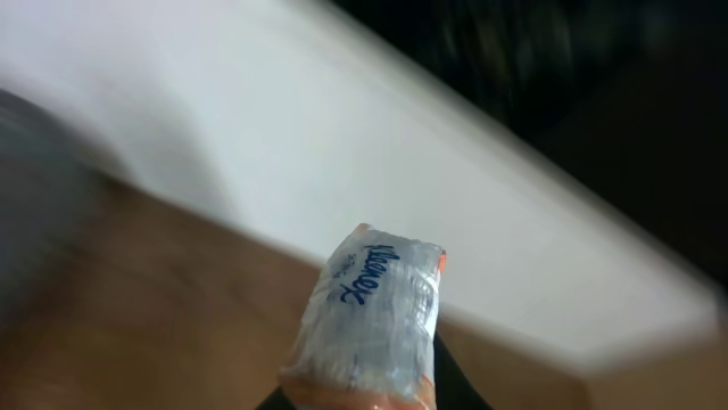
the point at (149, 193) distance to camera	0.559 metres.
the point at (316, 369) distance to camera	0.065 metres.
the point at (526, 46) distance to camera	0.413 metres.
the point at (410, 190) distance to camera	0.542 metres.
